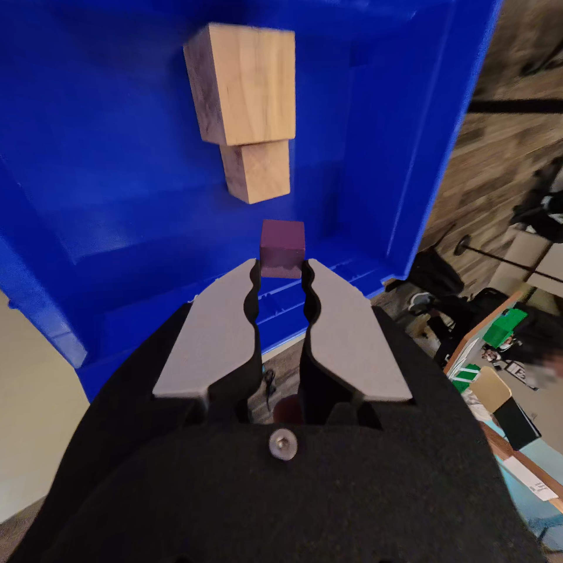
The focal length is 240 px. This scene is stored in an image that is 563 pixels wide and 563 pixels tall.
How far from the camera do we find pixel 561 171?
2.896 meters

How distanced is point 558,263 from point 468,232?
2.346 metres

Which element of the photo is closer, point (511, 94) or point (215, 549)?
point (215, 549)

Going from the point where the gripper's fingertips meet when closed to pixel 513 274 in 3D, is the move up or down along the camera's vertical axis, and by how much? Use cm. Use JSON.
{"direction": "up", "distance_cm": 10.2}

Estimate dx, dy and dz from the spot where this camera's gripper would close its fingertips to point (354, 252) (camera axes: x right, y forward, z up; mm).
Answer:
(86, 137, 24)

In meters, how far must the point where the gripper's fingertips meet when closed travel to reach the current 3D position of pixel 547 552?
8.369

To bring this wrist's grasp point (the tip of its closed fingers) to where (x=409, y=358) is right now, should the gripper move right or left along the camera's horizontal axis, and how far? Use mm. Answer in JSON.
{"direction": "right", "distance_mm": 39}

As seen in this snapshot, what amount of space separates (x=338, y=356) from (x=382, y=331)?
0.020 m

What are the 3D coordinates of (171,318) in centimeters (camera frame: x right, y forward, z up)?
(-4.0, 8.5, -1.3)

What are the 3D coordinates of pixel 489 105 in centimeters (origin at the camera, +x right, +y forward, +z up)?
(109.6, 124.6, 92.9)

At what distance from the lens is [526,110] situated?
3.783 ft

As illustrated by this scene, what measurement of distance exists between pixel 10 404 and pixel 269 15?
1.160 ft

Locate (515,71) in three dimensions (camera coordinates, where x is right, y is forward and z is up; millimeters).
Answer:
(1531, 1543, 1372)

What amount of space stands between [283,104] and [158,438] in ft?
0.577

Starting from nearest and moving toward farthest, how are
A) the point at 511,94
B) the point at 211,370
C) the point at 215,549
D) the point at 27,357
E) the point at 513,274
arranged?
the point at 215,549
the point at 211,370
the point at 27,357
the point at 511,94
the point at 513,274

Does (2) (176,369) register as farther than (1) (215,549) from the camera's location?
Yes

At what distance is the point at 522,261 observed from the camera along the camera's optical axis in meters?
3.728

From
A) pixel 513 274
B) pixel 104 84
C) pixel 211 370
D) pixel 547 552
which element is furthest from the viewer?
pixel 547 552

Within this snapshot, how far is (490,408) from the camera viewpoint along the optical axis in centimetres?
180.4

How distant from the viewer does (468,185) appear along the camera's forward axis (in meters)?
1.967

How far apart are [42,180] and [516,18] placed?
2316 mm

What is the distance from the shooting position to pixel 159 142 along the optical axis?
0.165m

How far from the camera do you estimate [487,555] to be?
3.7 centimetres

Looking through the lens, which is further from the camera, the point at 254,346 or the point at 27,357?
the point at 27,357

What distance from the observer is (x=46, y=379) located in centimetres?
20.6

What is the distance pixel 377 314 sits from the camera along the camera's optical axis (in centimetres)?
8.9

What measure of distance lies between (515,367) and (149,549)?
387.3 cm
